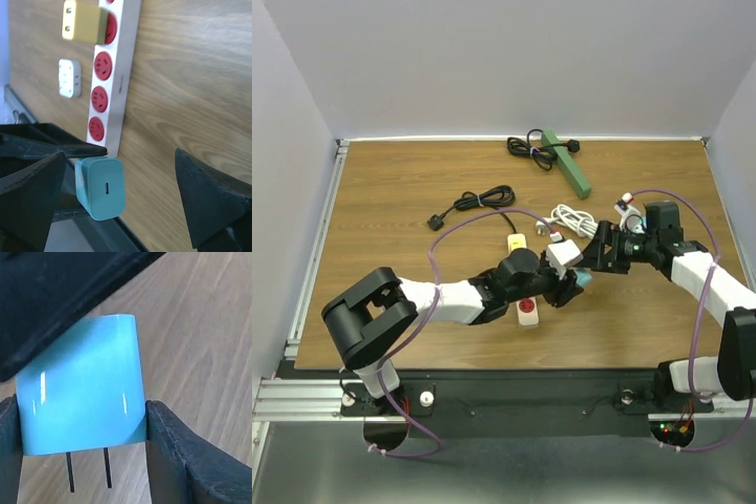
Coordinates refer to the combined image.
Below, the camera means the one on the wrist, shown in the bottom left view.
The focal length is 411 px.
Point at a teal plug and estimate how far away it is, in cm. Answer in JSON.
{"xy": [81, 384], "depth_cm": 12.8}
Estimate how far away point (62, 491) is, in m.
0.234
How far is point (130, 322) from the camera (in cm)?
13.4
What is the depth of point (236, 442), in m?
0.259
